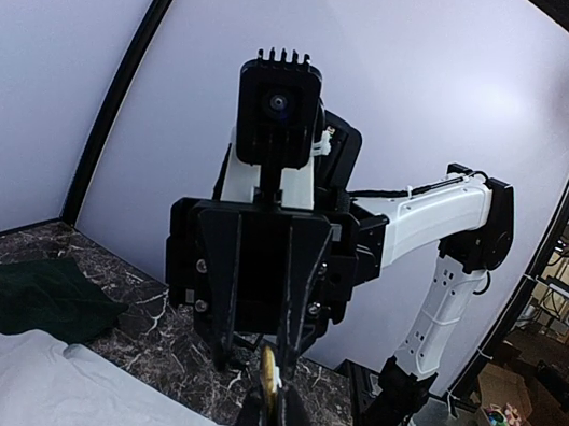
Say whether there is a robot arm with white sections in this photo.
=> Yes, there is.
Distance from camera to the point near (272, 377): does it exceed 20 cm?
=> No
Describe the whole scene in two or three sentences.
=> A black and white robot arm with a black gripper and a small camera mounted on it reaches over a dark, marble-patterned surface. A white cloth and a dark green cloth lie on the left, with pale panels behind them. On the right, beyond the panels, is a darker area with cables and a cardboard box.
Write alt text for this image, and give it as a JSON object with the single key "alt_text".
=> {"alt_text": "A black and white robot arm with a camera-topped gripper over a dark marble-patterned surface, with white and dark green cloths to the left."}
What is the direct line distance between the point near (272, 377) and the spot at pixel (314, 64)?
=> It's about 71 cm.
